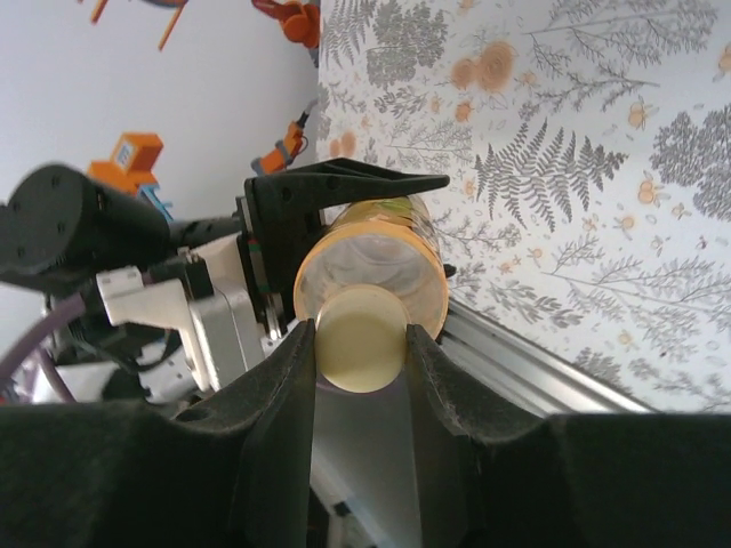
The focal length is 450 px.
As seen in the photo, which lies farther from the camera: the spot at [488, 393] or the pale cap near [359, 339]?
the pale cap near [359, 339]

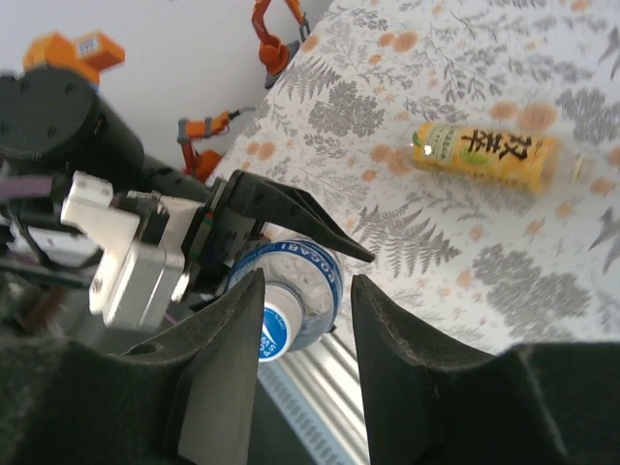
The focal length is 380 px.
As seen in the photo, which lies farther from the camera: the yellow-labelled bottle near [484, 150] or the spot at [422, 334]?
the yellow-labelled bottle near [484, 150]

